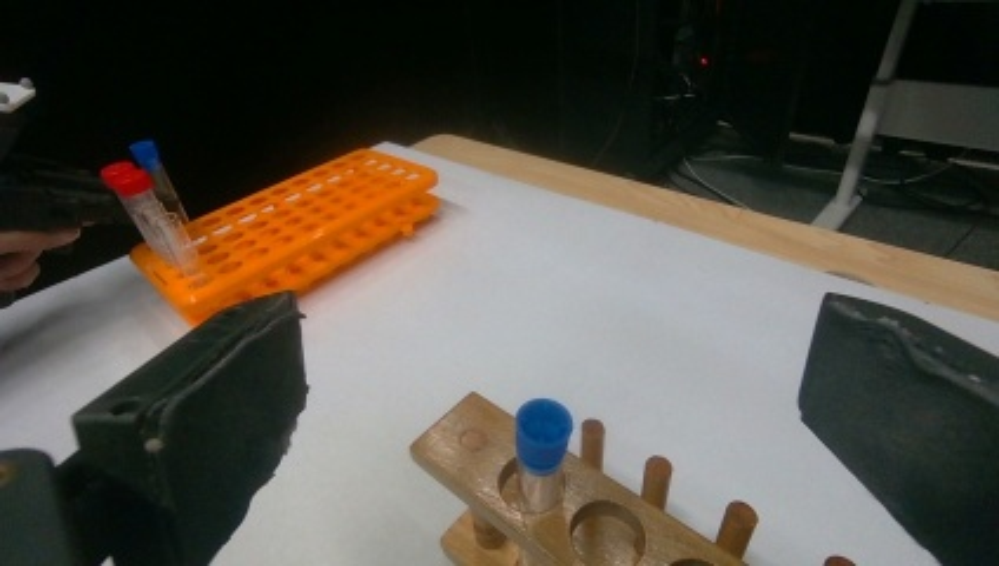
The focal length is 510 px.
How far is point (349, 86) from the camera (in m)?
1.270
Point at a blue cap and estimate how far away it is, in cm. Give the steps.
Location: (543, 416)
Endpoints: (544, 399), (544, 475)
Span in the image = 475 - 399 = 76 px
Physical span: about 2.2 cm
Distance from the camera = focal length * physical span / span in the image = 510 * 2.2 / 76 = 14.8 cm
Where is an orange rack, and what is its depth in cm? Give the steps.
Location: (276, 241)
Endpoints: (160, 294), (434, 175)
Span in the image = sqrt((434 - 160)^2 + (294 - 175)^2) = 299 px
Physical span: about 24.0 cm
Distance from the camera = focal length * physical span / span in the image = 510 * 24.0 / 299 = 40.9 cm
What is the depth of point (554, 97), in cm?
163.3
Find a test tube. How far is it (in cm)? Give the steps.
Location: (156, 222)
Endpoints: (115, 163), (193, 272)
Span in the image = sqrt((193 - 115)^2 + (272 - 163)^2) = 134 px
Physical span: about 9.0 cm
Distance from the camera = focal length * physical span / span in the image = 510 * 9.0 / 134 = 34.3 cm
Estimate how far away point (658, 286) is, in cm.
38.4
